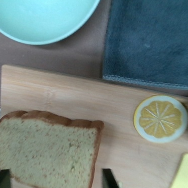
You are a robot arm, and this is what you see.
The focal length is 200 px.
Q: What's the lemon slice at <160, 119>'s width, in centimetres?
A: approx. 6.0 cm
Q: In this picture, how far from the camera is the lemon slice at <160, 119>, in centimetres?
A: approx. 22.5 cm
